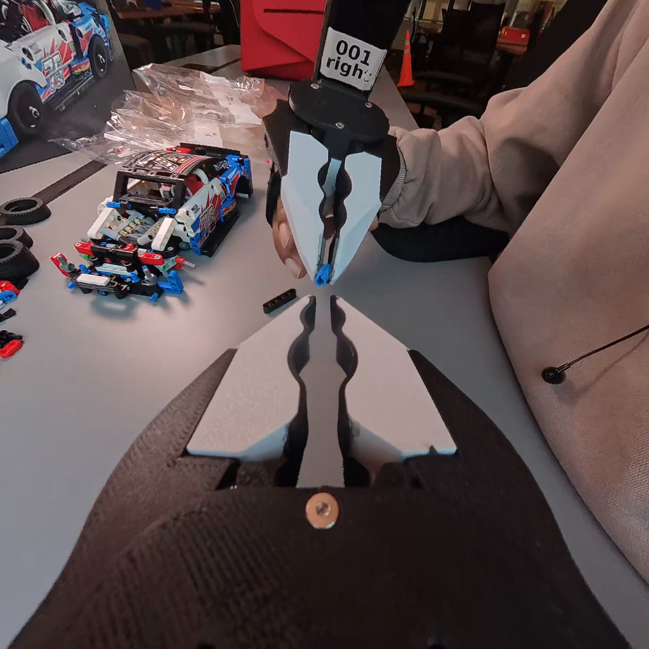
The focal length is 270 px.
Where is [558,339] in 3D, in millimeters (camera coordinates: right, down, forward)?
(177, 12, 205)

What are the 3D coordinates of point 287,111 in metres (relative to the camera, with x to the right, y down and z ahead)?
(-0.025, -0.143, 0.182)

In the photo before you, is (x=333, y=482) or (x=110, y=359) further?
(x=110, y=359)

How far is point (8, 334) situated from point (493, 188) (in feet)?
1.628

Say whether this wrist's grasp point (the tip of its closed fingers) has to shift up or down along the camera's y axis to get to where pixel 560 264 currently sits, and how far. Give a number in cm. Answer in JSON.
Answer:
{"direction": "up", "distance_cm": 3.4}

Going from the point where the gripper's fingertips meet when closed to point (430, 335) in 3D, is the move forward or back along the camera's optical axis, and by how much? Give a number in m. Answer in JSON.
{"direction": "forward", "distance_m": 0.109}

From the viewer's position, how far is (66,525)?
0.150 m

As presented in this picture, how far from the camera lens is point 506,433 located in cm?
20.3

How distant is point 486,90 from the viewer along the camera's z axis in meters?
2.949

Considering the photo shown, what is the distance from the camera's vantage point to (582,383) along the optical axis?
18.3 cm

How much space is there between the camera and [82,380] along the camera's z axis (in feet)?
0.676

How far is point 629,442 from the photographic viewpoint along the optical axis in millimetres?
153

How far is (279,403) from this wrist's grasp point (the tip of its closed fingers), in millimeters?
86

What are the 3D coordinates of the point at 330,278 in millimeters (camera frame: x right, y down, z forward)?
(3, -25, 148)

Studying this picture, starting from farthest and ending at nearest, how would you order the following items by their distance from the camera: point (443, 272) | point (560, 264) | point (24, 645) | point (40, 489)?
1. point (443, 272)
2. point (560, 264)
3. point (40, 489)
4. point (24, 645)

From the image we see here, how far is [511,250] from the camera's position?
26.9 centimetres

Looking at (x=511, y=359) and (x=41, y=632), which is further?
(x=511, y=359)

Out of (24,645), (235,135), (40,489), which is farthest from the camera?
(235,135)

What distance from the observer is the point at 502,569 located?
43mm

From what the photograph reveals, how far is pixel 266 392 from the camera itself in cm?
7.9

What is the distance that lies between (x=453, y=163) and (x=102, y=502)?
0.372m

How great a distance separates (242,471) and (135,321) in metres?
0.243

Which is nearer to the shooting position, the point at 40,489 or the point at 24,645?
the point at 24,645

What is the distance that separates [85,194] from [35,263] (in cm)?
16.3

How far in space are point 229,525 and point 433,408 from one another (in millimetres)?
55

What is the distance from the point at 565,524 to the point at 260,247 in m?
0.355

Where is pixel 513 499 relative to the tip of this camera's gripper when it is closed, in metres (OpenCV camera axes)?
(0.039, 0.050, -0.097)
